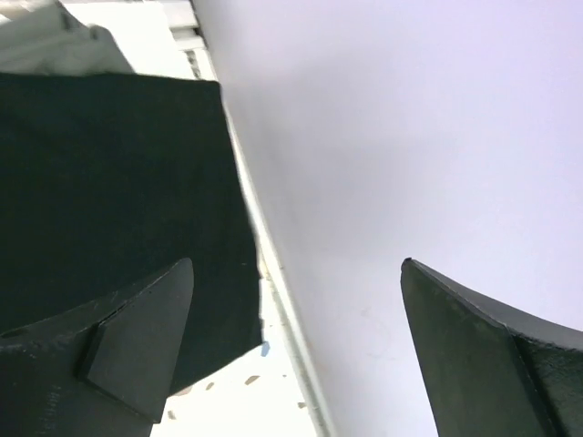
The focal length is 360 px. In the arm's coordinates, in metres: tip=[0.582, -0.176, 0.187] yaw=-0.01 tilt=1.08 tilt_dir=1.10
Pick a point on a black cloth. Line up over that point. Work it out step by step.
Black cloth: at (120, 187)
Going straight down, the gripper lands at: (172, 254)
Error right in the image ≈ -0.036 m
Error up in the image ≈ 0.046 m
Image right, in the arm's axes = (cos(yaw), sin(yaw)) = (cos(-0.01), sin(-0.01)) = (1.000, -0.010)
Image up, in the arm's axes = (-sin(yaw), cos(yaw)) = (0.010, 1.000)
Move = error right * image right + error up * image up = -0.036 * (1.000, -0.010) + 0.046 * (0.010, 1.000) = (-0.036, 0.046) m
Target = tip + move = (0.582, -0.176) + (-0.036, 0.046) = (0.546, -0.130) m
Distance to move = sqrt((-0.036)^2 + 0.046^2) = 0.058 m
Lined up to begin with (within 0.02 m)? 0.058 >= 0.02, so no
